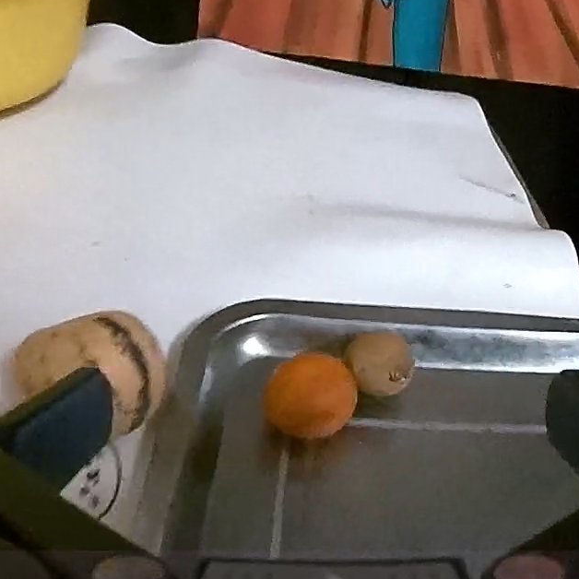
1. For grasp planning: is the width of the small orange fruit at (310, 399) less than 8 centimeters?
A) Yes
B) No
A)
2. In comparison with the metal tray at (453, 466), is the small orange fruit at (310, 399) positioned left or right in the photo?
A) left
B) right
A)
